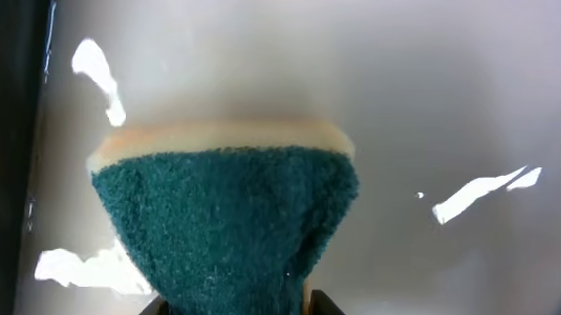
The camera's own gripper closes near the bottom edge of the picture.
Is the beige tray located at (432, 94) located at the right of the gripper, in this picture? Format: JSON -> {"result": true}
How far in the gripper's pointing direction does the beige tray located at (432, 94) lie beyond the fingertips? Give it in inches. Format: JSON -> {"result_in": 0.7}
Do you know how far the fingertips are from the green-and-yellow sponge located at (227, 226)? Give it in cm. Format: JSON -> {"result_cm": 3.8}
